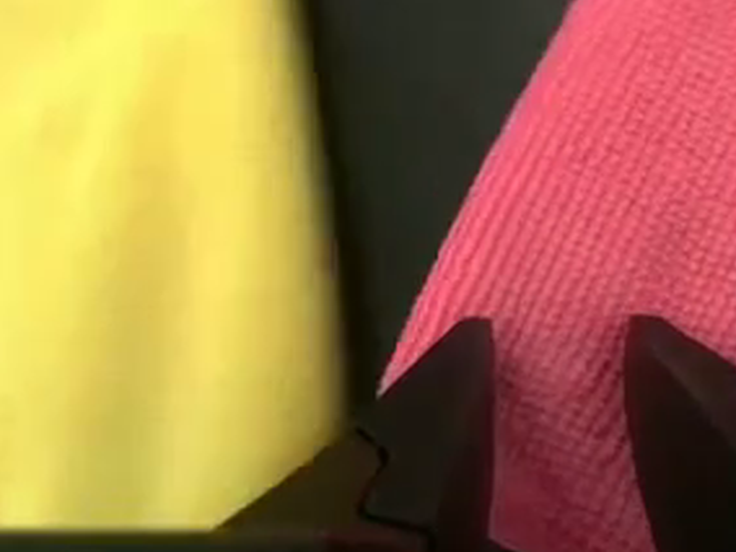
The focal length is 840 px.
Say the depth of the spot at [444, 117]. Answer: Looking through the camera, the spot at [444, 117] is about 13.2 centimetres away.
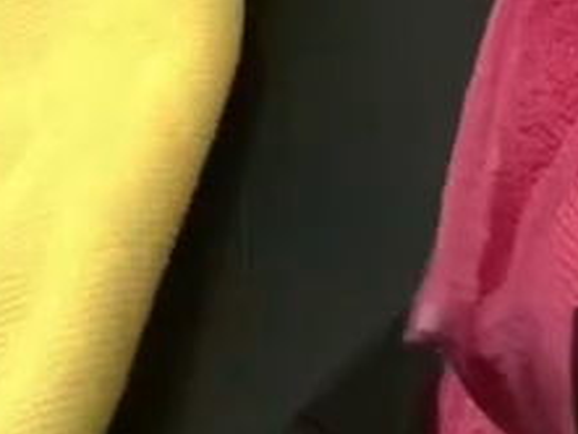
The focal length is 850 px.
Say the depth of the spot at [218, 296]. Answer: Looking through the camera, the spot at [218, 296] is about 16.8 centimetres away.
